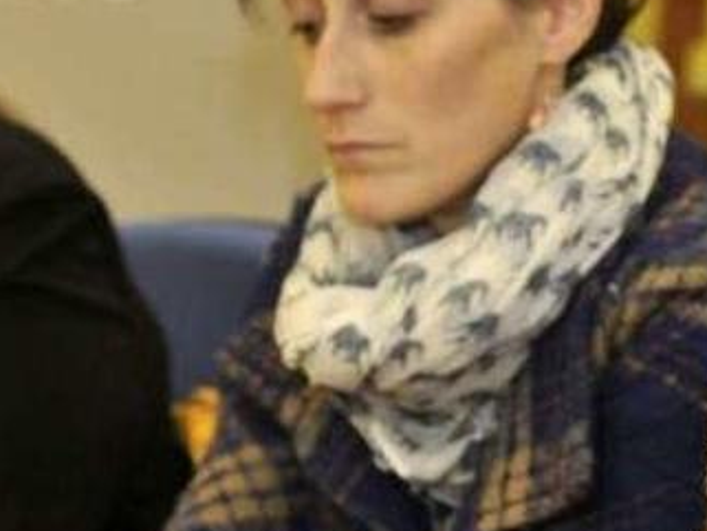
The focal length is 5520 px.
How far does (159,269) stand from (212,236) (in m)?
0.08

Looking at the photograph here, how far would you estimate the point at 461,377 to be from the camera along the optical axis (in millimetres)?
4601

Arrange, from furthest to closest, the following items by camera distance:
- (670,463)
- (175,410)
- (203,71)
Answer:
(203,71) → (175,410) → (670,463)

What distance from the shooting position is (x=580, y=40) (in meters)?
4.83

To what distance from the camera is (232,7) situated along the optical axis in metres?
6.88

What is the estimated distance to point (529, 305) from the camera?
4.52 metres

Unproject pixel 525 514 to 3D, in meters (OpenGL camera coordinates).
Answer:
(0.14, -0.20, -4.41)

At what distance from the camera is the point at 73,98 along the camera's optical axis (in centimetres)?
697

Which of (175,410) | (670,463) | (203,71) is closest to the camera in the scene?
(670,463)

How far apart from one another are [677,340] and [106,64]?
2.59 meters

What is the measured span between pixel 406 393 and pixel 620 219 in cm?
23

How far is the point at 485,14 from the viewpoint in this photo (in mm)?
4761

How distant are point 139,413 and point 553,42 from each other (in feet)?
2.37

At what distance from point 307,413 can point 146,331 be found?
58 cm

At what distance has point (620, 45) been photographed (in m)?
4.90

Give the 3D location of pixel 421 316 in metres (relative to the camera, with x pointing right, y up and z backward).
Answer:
(0.06, -0.04, -4.58)

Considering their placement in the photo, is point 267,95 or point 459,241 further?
point 267,95

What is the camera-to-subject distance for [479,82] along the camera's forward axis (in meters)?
4.76

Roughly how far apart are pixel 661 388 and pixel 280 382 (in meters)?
0.61

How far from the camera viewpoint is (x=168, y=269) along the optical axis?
6.07 m

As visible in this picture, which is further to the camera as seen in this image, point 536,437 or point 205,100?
point 205,100

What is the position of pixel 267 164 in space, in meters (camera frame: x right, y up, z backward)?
(-0.11, 0.13, -6.96)
